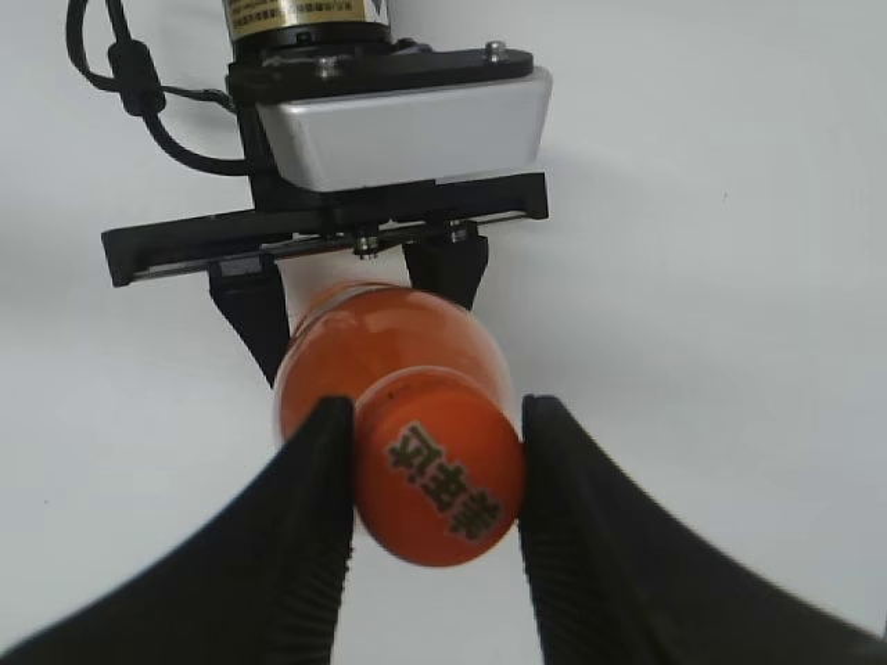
(1) In this image, is the cap at (x=440, y=480) less than 4.1 centimetres from the tips of the fingers?
Solution: yes
